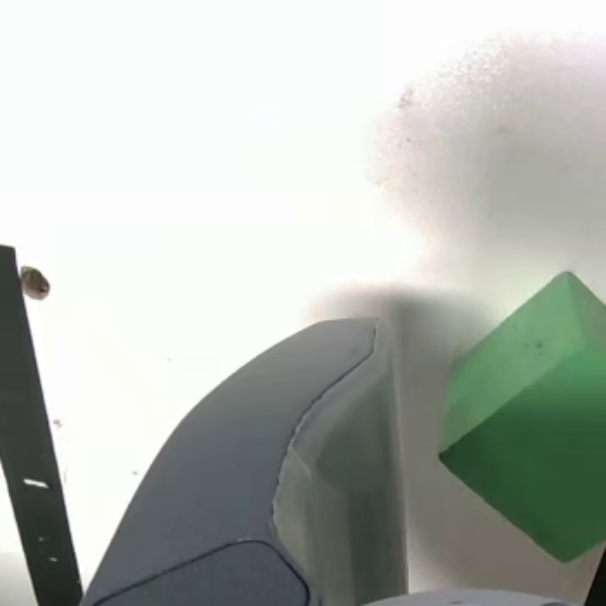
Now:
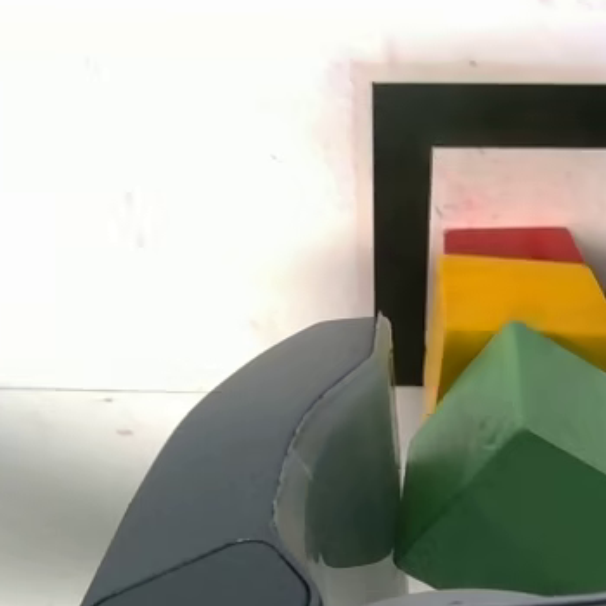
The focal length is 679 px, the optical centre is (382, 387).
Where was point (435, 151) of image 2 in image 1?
out of view
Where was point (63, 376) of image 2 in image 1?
out of view
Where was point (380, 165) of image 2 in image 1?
out of view
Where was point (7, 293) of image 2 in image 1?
hidden
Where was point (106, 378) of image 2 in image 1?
out of view
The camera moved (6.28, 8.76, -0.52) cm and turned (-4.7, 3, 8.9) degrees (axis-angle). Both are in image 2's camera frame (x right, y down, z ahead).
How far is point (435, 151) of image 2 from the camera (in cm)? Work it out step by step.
In image 1: out of view, so can't triangulate
Depth by eye: about 20.4 cm
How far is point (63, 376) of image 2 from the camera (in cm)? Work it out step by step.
In image 1: out of view, so can't triangulate
Depth by eye: about 25.5 cm
